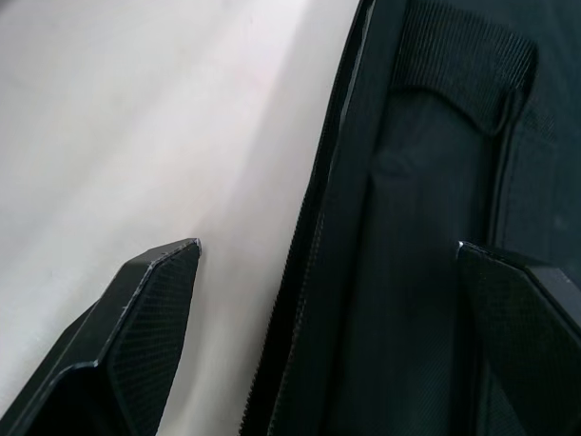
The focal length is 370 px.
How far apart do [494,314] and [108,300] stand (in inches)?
3.14

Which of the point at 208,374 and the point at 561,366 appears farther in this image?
the point at 208,374

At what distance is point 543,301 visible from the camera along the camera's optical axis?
0.216 ft

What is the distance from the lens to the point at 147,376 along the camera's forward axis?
68 mm

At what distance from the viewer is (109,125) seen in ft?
0.351

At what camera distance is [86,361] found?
0.055m

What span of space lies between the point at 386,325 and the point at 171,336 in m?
0.052

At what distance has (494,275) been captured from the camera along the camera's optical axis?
3.22 inches

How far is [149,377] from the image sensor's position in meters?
0.069

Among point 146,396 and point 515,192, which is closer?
point 146,396

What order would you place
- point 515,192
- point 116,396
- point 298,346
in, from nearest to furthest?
point 116,396 → point 298,346 → point 515,192

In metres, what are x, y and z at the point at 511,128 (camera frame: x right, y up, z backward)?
(0.071, 0.029, -0.117)

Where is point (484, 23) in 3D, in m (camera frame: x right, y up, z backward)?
(0.066, 0.066, -0.125)

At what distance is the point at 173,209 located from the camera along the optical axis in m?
0.105

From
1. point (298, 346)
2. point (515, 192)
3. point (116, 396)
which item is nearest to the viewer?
point (116, 396)

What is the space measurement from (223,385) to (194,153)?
6.4cm

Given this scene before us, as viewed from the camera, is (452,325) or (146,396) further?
(452,325)

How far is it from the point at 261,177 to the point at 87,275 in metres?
0.054

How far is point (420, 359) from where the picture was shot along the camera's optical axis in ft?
0.311

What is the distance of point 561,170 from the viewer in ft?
0.382

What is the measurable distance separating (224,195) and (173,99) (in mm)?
34

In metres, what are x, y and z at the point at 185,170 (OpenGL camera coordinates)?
(-0.030, 0.014, -0.108)

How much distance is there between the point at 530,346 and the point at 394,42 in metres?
0.093
